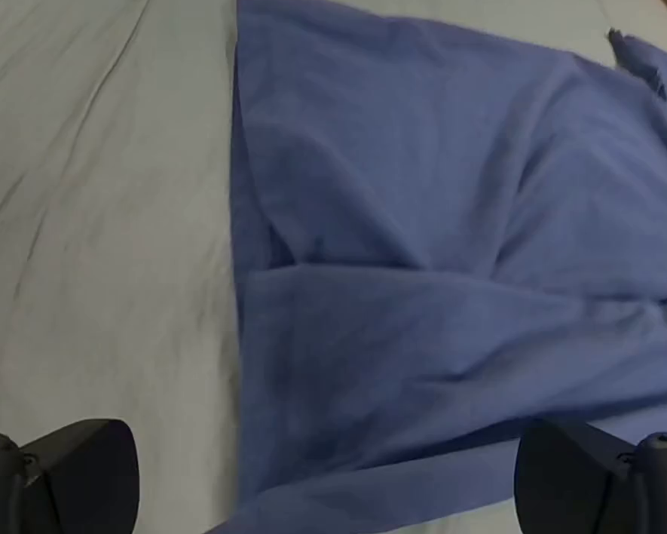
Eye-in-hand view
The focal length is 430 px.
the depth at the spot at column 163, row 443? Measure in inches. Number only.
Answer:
6.3
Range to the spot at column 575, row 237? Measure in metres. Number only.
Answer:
0.252
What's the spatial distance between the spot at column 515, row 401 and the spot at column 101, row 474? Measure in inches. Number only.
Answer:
7.2
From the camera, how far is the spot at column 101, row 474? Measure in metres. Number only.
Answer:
0.079
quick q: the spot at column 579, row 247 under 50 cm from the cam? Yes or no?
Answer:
Yes.
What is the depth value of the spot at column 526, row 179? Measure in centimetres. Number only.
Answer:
25.6
